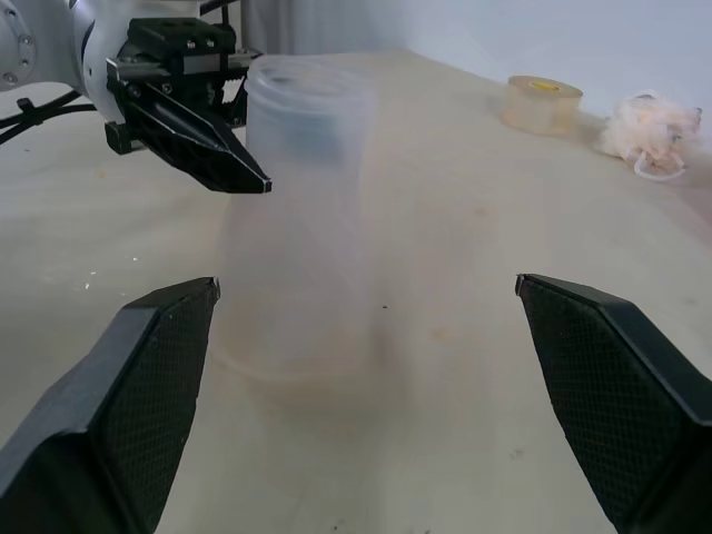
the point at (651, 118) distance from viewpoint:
507 mm
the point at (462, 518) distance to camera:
174 mm
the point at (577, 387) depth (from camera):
77 mm
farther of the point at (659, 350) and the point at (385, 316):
The point at (385, 316)
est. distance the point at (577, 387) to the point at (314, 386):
162 mm
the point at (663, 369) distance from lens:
62 mm
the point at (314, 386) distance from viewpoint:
223 mm
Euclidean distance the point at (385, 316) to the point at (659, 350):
205 mm
